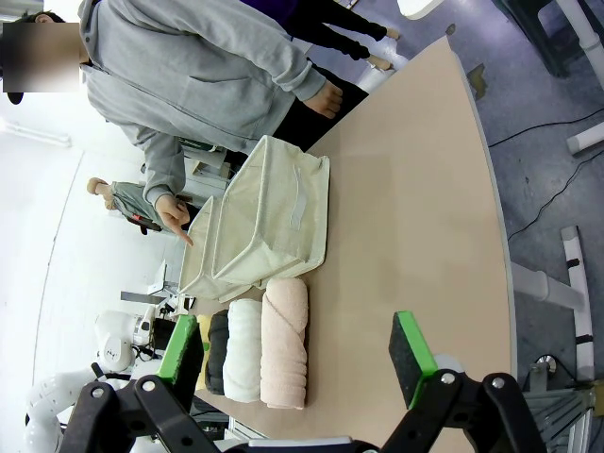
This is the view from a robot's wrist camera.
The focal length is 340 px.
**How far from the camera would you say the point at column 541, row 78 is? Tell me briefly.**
From the viewpoint of this photo, the point at column 541, row 78 is 1057 mm away.

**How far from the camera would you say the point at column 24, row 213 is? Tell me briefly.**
From the viewpoint of this photo, the point at column 24, row 213 is 4100 mm away.

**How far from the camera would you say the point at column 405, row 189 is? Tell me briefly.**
From the viewpoint of this photo, the point at column 405, row 189 is 443 mm away.

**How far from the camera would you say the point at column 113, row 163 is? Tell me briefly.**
From the viewpoint of this photo, the point at column 113, row 163 is 5445 mm away.

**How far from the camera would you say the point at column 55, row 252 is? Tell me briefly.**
From the viewpoint of this photo, the point at column 55, row 252 is 4226 mm away.

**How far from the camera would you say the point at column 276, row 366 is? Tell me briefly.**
From the viewpoint of this photo, the point at column 276, row 366 is 510 mm away.

